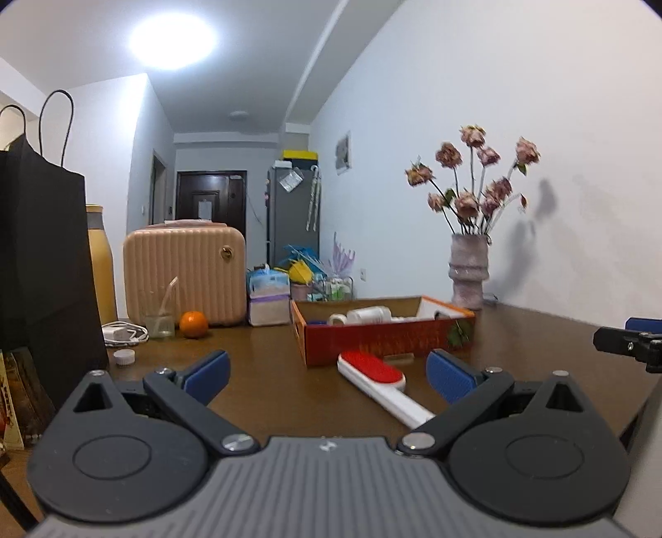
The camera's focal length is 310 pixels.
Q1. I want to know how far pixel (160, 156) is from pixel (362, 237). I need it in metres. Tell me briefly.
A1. About 2.95 metres, straight-line.

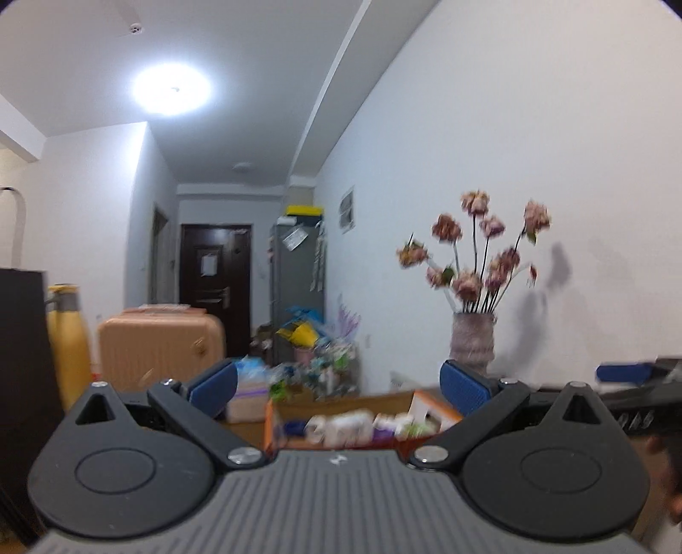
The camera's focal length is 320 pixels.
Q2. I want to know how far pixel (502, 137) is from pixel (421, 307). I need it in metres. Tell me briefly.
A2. About 0.88 metres, straight-line.

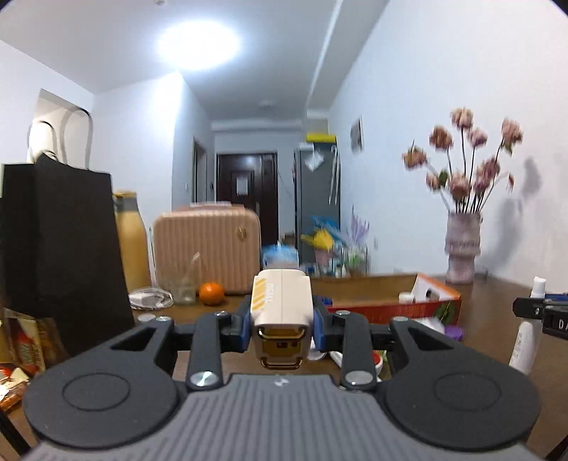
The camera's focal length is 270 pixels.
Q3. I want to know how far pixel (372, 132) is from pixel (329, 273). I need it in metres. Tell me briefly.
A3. About 1.43 metres, straight-line.

